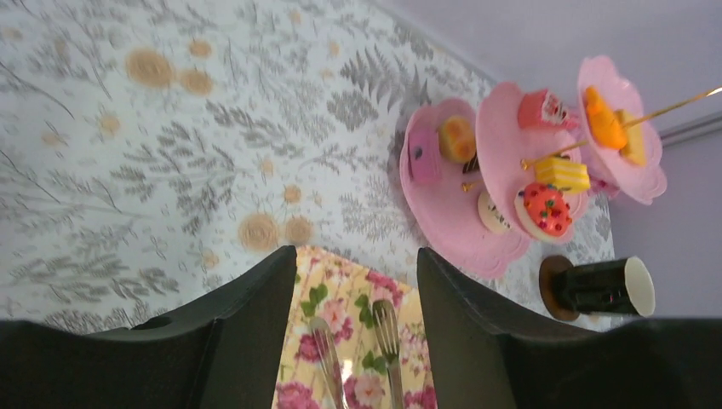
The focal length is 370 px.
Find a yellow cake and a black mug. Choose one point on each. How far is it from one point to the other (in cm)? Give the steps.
Yellow cake: at (558, 172), depth ~ 43.2 cm
Black mug: at (608, 285), depth ~ 50.1 cm
Gap across the image ~ 18.4 cm
Depth gap = 50.1 - 43.2 = 6.9 cm
Straight-line distance = sqrt(gap across the image**2 + depth gap**2) = sqrt(18.4**2 + 6.9**2) = 19.7 cm
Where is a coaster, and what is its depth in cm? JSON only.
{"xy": [555, 264], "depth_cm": 60.2}
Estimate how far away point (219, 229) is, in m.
0.334
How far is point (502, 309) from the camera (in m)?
0.083
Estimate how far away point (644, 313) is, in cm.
49.2
